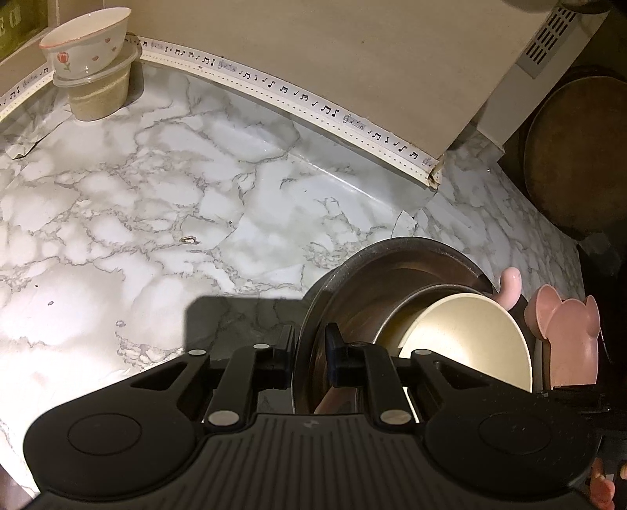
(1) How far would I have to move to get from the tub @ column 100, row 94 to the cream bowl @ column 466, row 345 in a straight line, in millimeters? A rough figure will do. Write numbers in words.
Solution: Four hundred thirty-one millimetres
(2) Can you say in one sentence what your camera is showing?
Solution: My gripper is over a marble-patterned counter with nested bowls in front of it, pink items to the right and a small stack of containers at the upper left.
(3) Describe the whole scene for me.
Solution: I'm looking down at a white and grey marble-patterned counter, with my black gripper across the bottom of the view. A pale bowl sits inside darker metal bowls near the gripper, with pink items beside them. A strip printed with music notes runs along the back edge, and a small patterned bowl is stacked on another container at the upper left.
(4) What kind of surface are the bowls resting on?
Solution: A marble-patterned counter
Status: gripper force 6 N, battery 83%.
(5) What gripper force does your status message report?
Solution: 6 N
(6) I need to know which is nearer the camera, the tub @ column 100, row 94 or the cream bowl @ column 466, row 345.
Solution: The cream bowl
